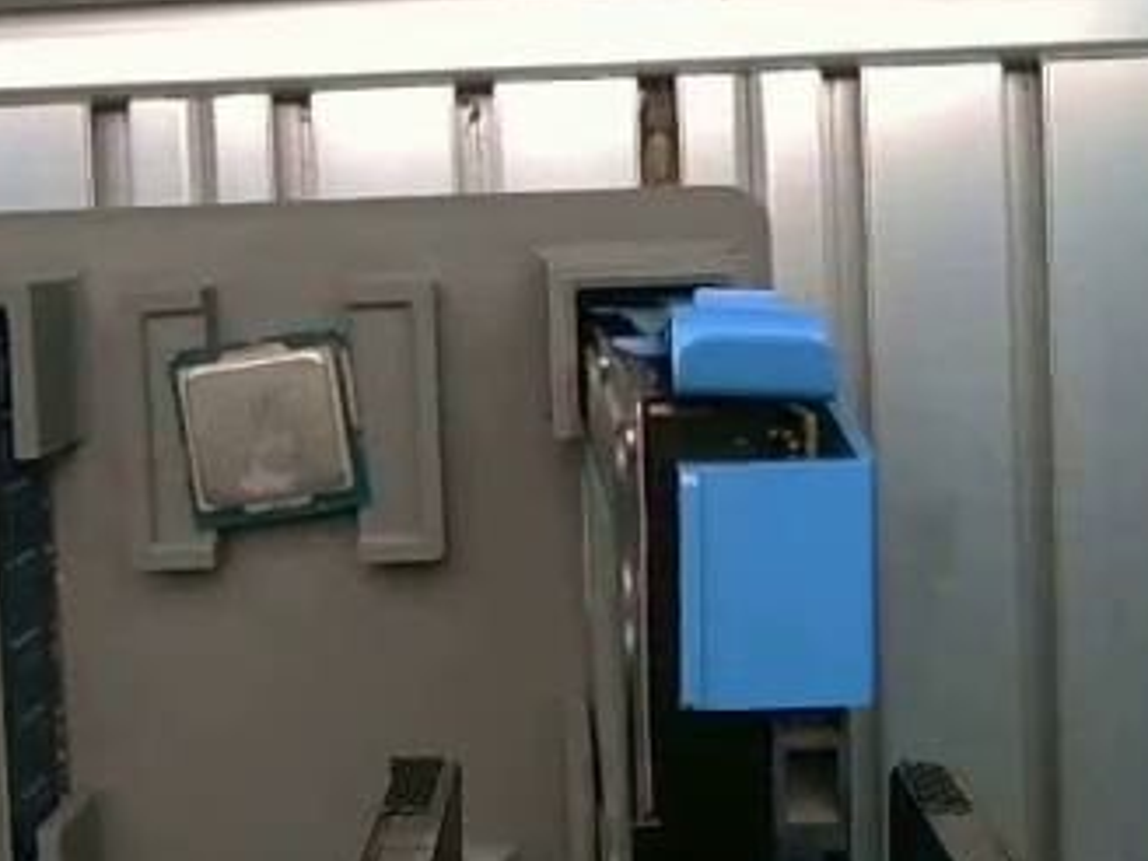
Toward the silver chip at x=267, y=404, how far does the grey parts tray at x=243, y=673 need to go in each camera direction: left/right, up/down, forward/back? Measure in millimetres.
right by 9mm; up by 59mm; back by 14mm

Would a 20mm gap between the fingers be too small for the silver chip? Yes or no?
yes

